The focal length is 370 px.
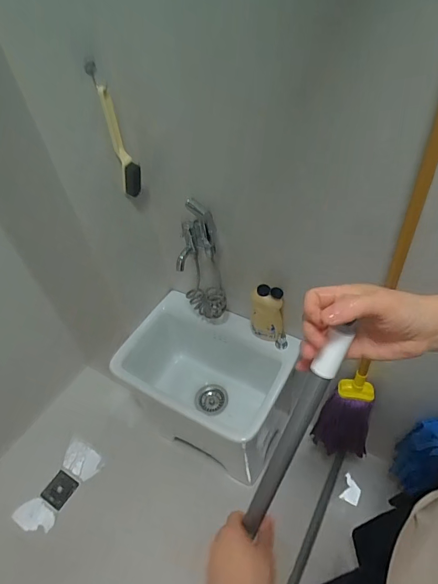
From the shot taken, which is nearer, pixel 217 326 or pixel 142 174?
pixel 142 174

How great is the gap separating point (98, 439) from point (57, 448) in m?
0.130

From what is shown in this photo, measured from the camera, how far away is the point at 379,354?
1.173 ft

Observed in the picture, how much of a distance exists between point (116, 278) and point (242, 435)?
1.781 feet

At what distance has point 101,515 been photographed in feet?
3.894

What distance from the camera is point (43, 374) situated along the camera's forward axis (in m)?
1.176

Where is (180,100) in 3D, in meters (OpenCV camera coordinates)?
(-0.055, -0.276, 0.535)

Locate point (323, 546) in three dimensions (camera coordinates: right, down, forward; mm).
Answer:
(301, 735, 1074)

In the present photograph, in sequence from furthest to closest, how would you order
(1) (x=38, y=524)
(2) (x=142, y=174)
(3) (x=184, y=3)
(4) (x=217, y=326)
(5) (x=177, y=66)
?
1. (1) (x=38, y=524)
2. (4) (x=217, y=326)
3. (2) (x=142, y=174)
4. (5) (x=177, y=66)
5. (3) (x=184, y=3)

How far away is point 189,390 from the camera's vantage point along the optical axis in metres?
1.154

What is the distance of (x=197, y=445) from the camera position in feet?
3.901

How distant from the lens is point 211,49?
369 millimetres

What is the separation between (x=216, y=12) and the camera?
0.299 m

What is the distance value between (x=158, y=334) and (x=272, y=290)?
404 mm

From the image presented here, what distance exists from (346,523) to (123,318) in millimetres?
910

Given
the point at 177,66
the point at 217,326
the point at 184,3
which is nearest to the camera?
the point at 184,3

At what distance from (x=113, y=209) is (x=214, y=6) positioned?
632 mm

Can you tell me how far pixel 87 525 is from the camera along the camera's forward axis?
3.822 feet

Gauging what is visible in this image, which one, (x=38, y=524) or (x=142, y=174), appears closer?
(x=142, y=174)

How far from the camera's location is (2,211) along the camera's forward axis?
0.937 meters

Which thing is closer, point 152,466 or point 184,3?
point 184,3

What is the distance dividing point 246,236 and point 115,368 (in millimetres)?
474

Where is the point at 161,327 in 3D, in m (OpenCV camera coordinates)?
(-0.170, 0.105, 1.099)
